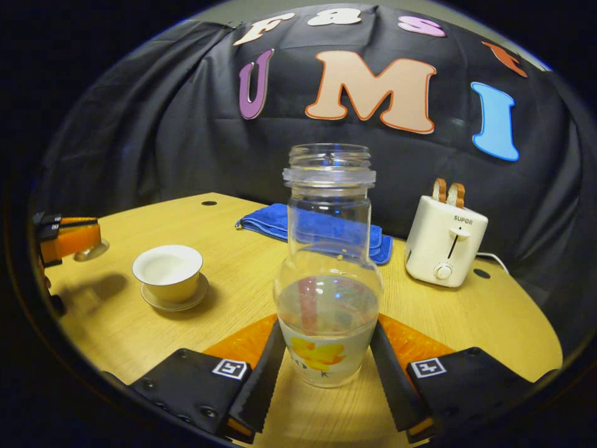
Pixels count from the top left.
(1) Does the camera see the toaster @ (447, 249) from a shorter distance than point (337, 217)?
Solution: No.
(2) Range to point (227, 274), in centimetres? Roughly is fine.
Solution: 27
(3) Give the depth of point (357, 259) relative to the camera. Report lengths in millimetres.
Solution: 87
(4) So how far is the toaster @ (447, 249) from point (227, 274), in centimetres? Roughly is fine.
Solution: 34
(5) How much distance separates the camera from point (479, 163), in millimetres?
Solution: 317
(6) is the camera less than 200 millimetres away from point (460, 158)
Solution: No.
